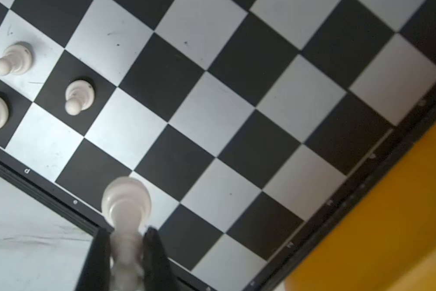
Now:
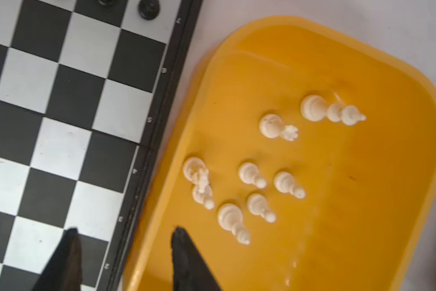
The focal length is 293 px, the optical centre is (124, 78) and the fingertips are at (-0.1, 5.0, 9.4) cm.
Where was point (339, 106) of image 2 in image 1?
out of view
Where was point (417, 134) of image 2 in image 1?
out of view
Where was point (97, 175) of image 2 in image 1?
[327, 143]
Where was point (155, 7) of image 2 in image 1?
out of view
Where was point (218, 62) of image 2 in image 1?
out of view
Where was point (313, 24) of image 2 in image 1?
out of view
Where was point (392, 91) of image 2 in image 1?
out of view
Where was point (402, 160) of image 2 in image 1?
out of view
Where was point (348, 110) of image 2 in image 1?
out of view
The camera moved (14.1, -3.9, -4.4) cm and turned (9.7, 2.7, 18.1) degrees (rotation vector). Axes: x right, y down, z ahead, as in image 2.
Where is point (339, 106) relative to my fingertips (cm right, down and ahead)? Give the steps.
Match in image 1: out of view, so can't triangulate
Depth by eye ≈ 21.2 cm
Right of the camera ≈ 15.7 cm
Down from the camera ≈ 1.9 cm
Offset = (right, down, depth) - fingertips = (15.7, 1.9, 21.2) - (-0.1, 5.0, 9.4) = (15.8, -3.1, 11.8) cm
Would the fingertips close on that exact spot? no
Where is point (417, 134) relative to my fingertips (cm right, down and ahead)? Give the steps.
Match in image 1: out of view, so can't triangulate
Depth by eye ≈ 19.4 cm
Right of the camera ≈ 19.5 cm
Down from the camera ≈ 3.5 cm
Offset = (right, down, depth) - fingertips = (19.5, 3.5, 19.4) - (-0.1, 5.0, 9.4) = (19.6, -1.5, 10.0) cm
Would the fingertips close on that exact spot? no
